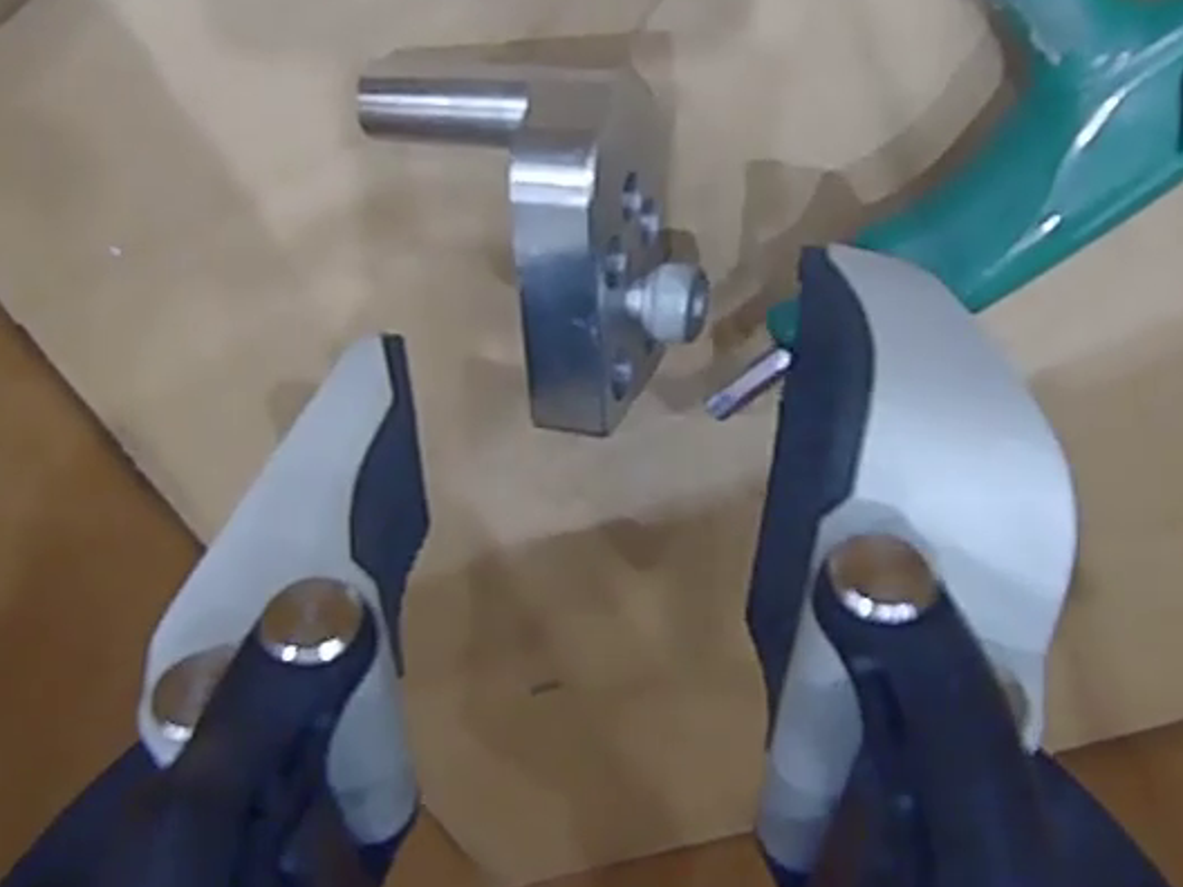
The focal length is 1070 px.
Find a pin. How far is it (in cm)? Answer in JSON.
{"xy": [585, 231], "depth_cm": 11.8}
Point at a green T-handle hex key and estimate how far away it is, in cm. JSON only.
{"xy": [1150, 75], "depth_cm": 11.5}
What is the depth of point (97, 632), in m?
0.15
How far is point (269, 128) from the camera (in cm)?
14.2
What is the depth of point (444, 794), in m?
0.20
